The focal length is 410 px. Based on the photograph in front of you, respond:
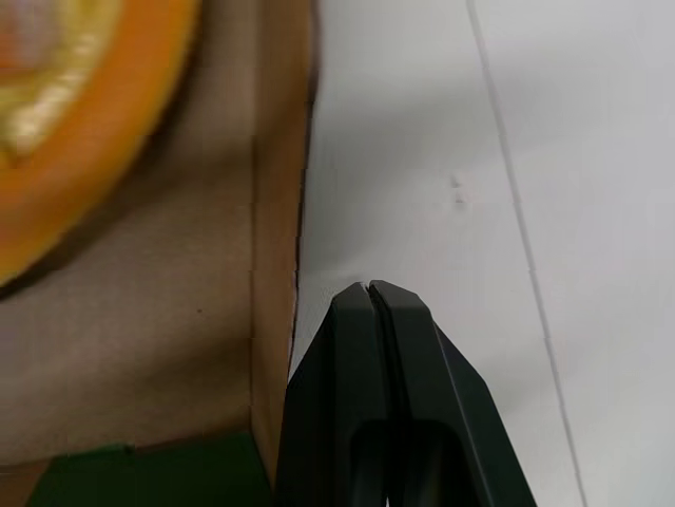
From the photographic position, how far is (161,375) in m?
0.117

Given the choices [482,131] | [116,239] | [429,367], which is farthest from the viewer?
[482,131]

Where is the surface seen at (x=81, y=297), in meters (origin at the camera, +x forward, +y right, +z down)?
(0.110, -0.067, 0.011)

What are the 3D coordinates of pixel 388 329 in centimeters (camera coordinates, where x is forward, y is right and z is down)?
(7.1, 0.9, 1.3)

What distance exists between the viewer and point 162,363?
117 millimetres

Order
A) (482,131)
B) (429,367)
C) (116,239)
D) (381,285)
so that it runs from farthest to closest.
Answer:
(482,131), (116,239), (381,285), (429,367)

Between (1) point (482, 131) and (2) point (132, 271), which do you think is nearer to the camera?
(2) point (132, 271)

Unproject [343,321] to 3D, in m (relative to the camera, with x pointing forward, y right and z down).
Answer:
(0.071, 0.001, 0.011)

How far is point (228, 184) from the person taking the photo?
0.116 metres

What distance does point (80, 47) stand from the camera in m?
0.093

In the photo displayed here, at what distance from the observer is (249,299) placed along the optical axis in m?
0.121

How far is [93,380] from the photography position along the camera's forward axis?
11.2 centimetres

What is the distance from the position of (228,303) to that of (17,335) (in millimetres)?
53

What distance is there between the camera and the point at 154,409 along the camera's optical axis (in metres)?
0.117

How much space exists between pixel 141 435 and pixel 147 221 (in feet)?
0.196

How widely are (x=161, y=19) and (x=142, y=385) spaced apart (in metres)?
0.093

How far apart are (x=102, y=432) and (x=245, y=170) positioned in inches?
3.22

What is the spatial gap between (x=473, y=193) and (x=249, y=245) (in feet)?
0.247

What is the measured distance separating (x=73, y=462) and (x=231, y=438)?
0.133 feet

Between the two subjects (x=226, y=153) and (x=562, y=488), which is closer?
(x=226, y=153)

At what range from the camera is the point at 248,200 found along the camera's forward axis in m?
0.118

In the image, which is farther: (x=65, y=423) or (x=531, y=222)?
(x=531, y=222)

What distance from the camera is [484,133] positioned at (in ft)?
0.456
